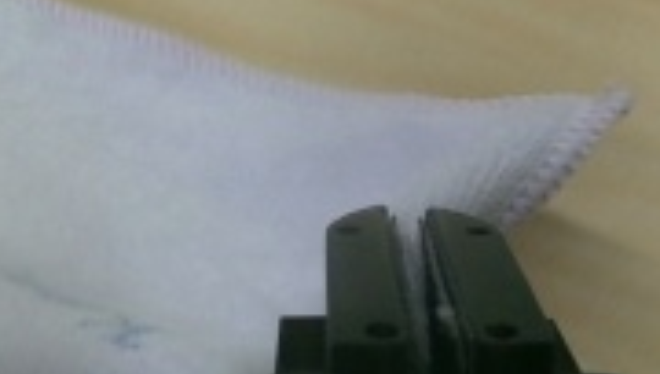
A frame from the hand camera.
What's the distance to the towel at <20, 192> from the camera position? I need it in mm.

150mm

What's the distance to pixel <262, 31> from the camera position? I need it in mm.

179mm

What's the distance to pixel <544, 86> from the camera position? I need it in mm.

170mm

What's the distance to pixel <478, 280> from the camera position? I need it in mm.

88mm

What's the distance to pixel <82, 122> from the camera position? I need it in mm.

163mm

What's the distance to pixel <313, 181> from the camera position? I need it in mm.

150mm

